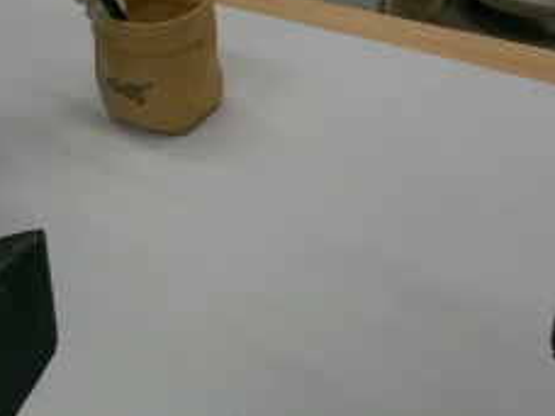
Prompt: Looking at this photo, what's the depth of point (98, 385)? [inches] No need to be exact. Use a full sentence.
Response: The scene depth at point (98, 385) is 9 inches.

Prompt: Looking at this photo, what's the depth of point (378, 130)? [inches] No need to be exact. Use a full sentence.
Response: The scene depth at point (378, 130) is 14 inches.

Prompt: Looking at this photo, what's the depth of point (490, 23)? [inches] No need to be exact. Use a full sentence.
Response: The scene depth at point (490, 23) is 71 inches.

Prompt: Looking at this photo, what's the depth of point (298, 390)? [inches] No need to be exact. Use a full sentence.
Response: The scene depth at point (298, 390) is 8 inches.

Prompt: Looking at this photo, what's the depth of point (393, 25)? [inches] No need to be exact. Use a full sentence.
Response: The scene depth at point (393, 25) is 20 inches.

